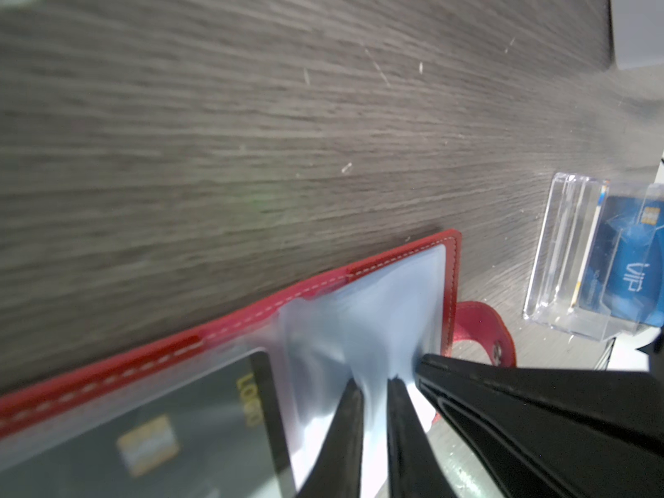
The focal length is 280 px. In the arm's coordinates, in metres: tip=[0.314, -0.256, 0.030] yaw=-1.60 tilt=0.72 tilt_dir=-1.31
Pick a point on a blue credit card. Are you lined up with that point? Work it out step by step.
Blue credit card: at (644, 234)
Where the gripper would land if it went straight down: (365, 399)
Error right in the image ≈ 0.214 m
Error up in the image ≈ 0.026 m
Image right, in the arm's axes = (cos(yaw), sin(yaw)) = (cos(-1.60), sin(-1.60)) = (-0.029, -1.000)
Image up, in the arm's axes = (-sin(yaw), cos(yaw)) = (1.000, -0.029)
Move = error right × image right + error up × image up = 0.214 × (-0.029, -1.000) + 0.026 × (1.000, -0.029) = (0.020, -0.215) m
New position = tip + move = (0.314, -0.256) + (0.020, -0.215) = (0.334, -0.471) m
Length of the move = √(0.020² + (-0.215)²) = 0.216 m
Lined up (within 0.02 m)? 0.216 ≥ 0.02, so no
